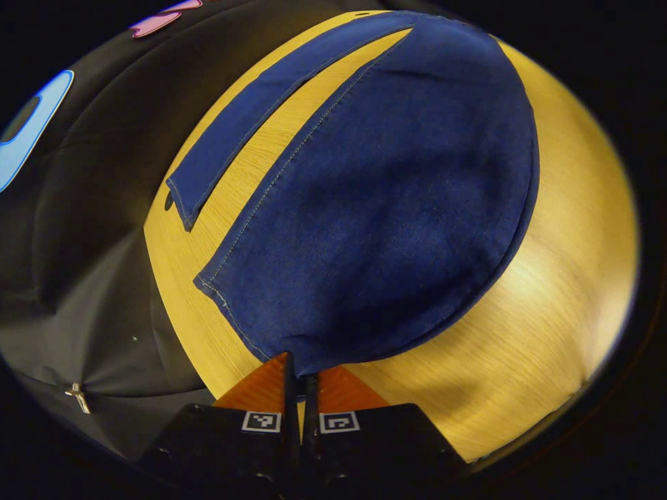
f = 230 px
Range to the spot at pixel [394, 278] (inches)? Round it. 5 inches
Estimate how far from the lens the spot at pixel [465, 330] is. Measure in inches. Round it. 4 inches
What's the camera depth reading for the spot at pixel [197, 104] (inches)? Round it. 12 inches
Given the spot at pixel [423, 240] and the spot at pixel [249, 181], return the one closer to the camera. the spot at pixel [423, 240]
